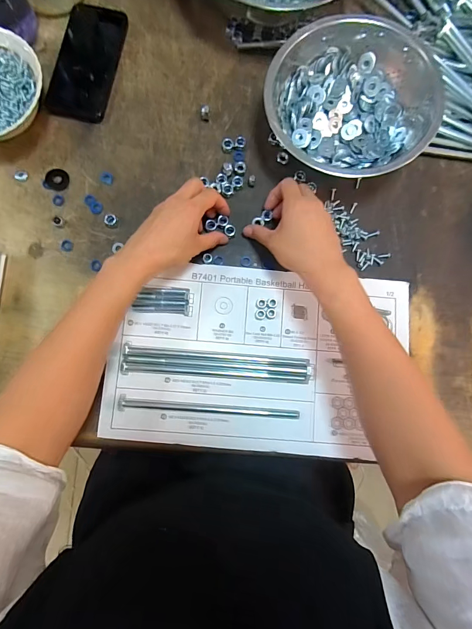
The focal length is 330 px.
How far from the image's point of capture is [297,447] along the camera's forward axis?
409mm

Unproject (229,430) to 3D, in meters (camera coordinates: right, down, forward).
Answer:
(-0.008, 0.142, 0.404)

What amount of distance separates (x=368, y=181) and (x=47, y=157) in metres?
0.439

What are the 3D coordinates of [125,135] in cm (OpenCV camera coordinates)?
(-15.1, -24.4, 45.1)

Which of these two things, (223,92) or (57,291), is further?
(223,92)

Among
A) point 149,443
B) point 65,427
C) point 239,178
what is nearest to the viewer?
point 65,427

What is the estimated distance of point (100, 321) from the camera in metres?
0.332

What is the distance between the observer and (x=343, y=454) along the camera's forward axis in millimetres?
408

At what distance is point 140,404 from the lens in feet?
1.320

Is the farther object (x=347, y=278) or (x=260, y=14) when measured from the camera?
(x=260, y=14)

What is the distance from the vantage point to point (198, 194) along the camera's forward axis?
0.390m

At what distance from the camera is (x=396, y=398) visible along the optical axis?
0.312 meters

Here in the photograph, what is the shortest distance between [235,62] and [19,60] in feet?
0.924

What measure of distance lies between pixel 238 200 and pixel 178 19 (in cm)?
28.6

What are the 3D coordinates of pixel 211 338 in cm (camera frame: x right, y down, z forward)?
(-3.1, 3.1, 41.9)

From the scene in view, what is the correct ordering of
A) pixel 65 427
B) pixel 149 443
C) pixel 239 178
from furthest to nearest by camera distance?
pixel 239 178, pixel 149 443, pixel 65 427

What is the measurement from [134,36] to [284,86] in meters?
0.234

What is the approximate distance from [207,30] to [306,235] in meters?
0.364

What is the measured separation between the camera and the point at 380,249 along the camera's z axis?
451 millimetres

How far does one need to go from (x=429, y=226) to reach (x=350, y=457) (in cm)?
32.7

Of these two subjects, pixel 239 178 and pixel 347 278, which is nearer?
pixel 347 278

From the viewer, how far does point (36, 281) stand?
423 millimetres

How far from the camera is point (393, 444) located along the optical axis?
1.019 ft
